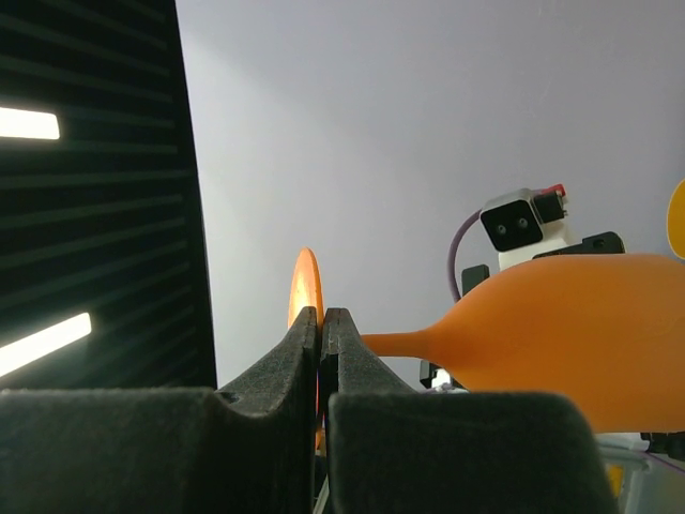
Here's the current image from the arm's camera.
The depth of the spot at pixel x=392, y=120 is 30 inches.
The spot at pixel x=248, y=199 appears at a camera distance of 34 inches.
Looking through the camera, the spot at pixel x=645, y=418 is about 6 inches away.
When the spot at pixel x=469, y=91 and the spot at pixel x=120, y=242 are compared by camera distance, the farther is the spot at pixel x=120, y=242.
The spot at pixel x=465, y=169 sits 30 inches from the camera.
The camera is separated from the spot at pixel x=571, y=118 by 27 inches.
